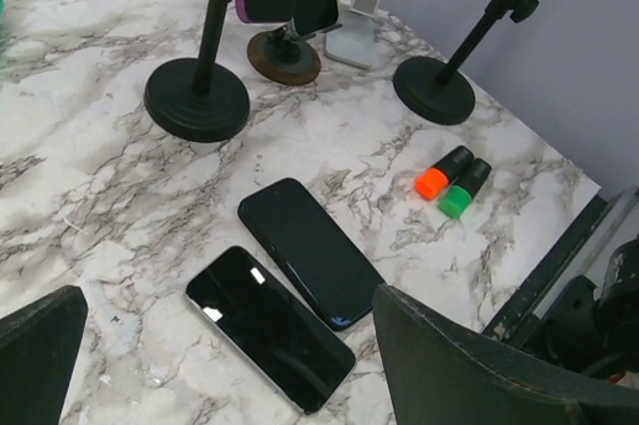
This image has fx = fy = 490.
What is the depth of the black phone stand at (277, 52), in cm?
61.9
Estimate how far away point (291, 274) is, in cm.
42.9
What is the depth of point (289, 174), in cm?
50.1
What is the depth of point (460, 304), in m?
0.469
